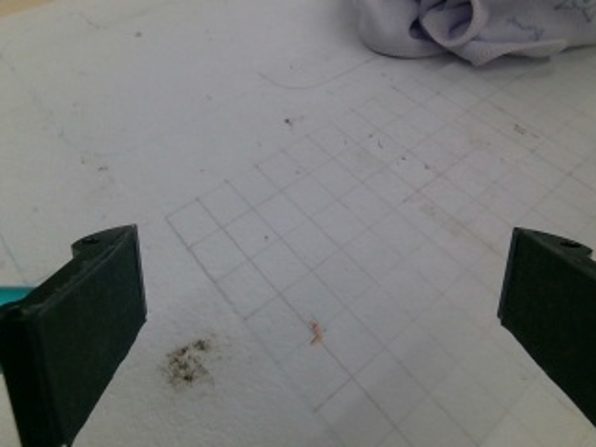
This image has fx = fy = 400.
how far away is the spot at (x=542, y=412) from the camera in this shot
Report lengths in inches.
6.2 in.
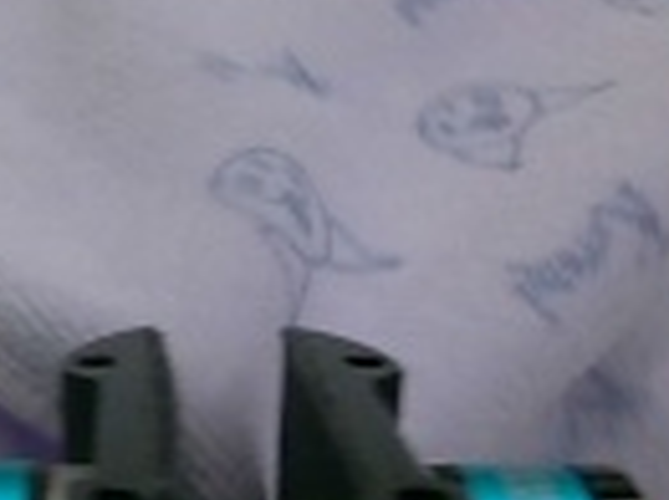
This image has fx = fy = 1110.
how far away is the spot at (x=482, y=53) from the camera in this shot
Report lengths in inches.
8.0 in.
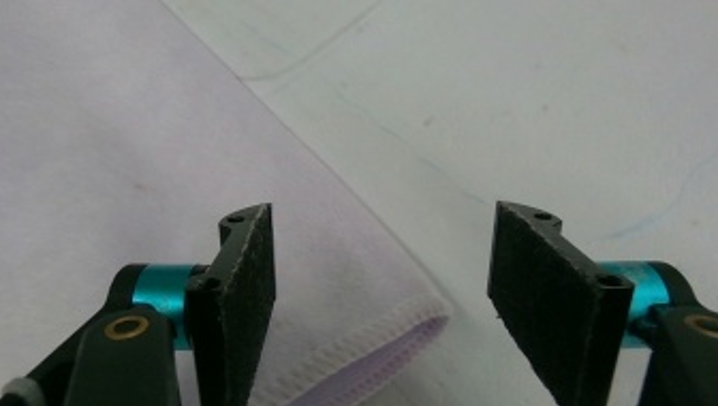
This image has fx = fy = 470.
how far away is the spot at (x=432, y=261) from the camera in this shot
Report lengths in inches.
5.8 in.
